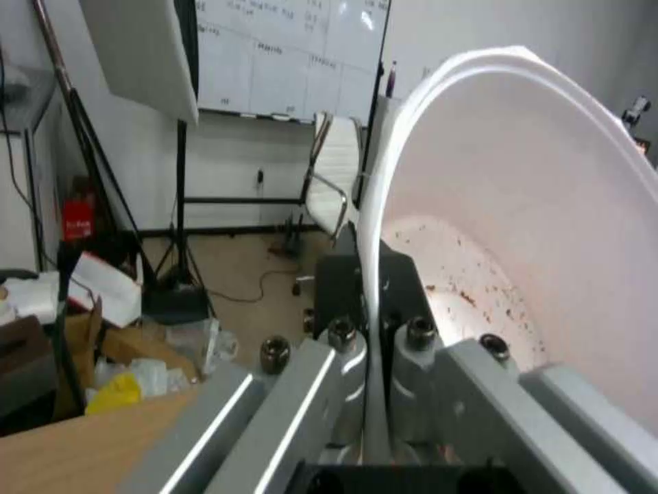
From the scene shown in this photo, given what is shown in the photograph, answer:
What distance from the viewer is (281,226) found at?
3146 millimetres

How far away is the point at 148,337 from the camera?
1.560 m

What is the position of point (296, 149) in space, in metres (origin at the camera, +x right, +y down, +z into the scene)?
(-0.286, -0.677, 3.028)

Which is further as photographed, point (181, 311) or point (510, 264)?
point (181, 311)

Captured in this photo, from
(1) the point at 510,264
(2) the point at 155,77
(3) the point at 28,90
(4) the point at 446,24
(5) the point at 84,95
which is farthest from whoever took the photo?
(4) the point at 446,24

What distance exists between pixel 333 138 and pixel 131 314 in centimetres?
153.9

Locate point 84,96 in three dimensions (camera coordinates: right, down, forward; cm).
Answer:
(-156.6, -73.3, 211.6)

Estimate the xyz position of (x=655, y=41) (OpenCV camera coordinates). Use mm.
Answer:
(4328, -2046, 4363)

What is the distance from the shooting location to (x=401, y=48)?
3100 mm

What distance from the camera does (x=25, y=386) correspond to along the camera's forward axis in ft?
2.206

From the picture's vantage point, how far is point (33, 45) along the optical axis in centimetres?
193.0

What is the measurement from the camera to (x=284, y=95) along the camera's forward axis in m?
2.644

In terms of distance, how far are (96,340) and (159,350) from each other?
10.07 inches

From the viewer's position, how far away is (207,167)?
2.663 m

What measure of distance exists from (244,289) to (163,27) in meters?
1.452

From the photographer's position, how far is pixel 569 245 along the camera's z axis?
0.230 m

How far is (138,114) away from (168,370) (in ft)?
4.961

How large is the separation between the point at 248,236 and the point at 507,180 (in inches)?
113.74

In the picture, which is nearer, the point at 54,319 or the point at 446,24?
the point at 54,319

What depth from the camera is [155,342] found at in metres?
1.537

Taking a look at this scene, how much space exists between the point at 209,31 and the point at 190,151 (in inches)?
26.62

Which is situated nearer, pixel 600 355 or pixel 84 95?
pixel 600 355

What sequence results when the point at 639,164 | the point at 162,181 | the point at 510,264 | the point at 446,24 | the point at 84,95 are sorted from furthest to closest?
the point at 446,24, the point at 162,181, the point at 84,95, the point at 510,264, the point at 639,164
